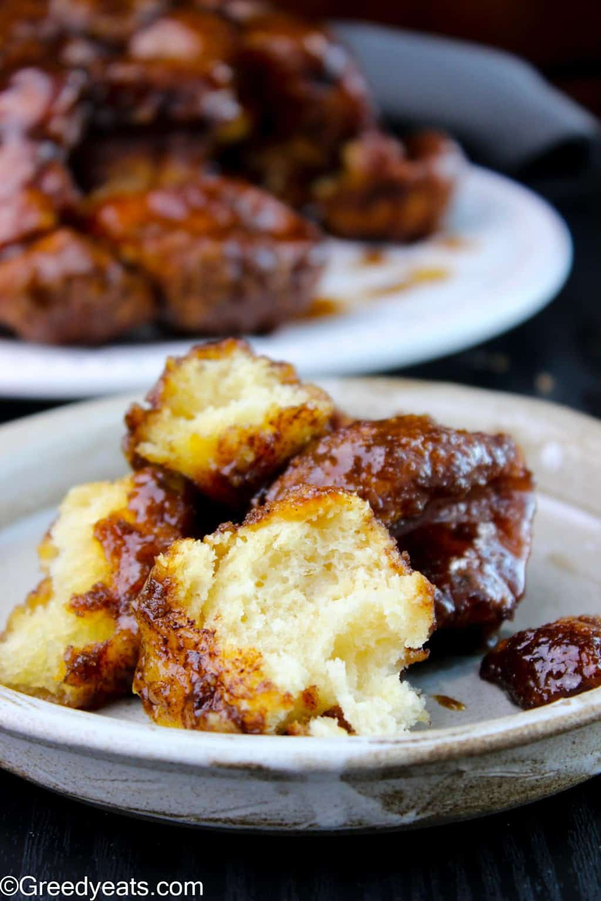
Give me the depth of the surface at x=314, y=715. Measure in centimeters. ~26.8 centimeters
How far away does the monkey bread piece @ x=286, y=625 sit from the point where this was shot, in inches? ~10.8 inches
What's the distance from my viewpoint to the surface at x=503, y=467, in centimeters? ~31.4 centimeters
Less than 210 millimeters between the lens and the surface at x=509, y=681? no
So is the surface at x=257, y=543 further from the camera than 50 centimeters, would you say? no
